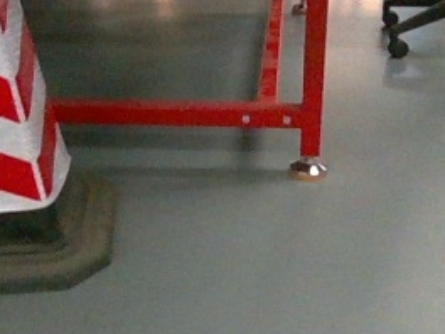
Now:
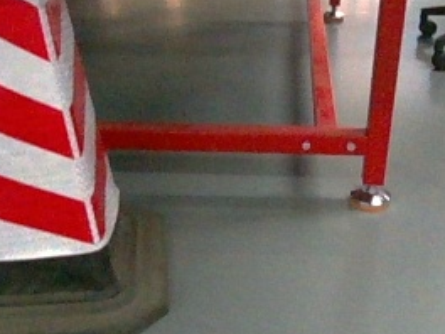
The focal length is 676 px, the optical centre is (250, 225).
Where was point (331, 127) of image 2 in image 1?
[269, 102]
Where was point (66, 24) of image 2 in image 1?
[14, 2]
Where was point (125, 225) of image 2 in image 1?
[78, 190]
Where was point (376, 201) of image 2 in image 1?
[314, 171]
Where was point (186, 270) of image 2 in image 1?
[130, 230]
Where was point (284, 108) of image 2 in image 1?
[242, 91]
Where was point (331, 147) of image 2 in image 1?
[268, 120]
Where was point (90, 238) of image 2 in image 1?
[37, 196]
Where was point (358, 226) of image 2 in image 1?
[295, 194]
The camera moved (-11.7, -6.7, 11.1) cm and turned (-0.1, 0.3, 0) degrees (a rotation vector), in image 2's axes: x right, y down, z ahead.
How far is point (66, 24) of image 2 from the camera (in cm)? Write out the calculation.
Match in image 1: (14, 2)
Lens distortion: small
Corrected for the turn = (14, 2) rotated by (0.1, -0.3, 0) degrees = (10, 0)
Shift in x = 10 - 66 = -56 px
Pixels from centre = 10 - 250 = -240 px
Depth = (focal length · move right - pixels from centre · move ahead) / shift = (676 · (-11.7) - (-240) · 11.1) / (-56) = (-7909.2 - (-2664)) / (-56) = -5245.2 / (-56) = 93.7 cm
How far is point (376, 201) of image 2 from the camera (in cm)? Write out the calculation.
Match in image 1: (314, 171)
Lens distortion: small
Corrected for the turn = (314, 171) rotated by (0.1, -0.3, 0) degrees = (310, 170)
Shift in x = 310 - 376 = -66 px
Pixels from centre = 310 - 250 = 60 px
Depth = (focal length · move right - pixels from centre · move ahead) / shift = (676 · (-11.7) - 60 · 11.1) / (-66) = (-7909.2 - 666) / (-66) = -8575.2 / (-66) = 129.9 cm
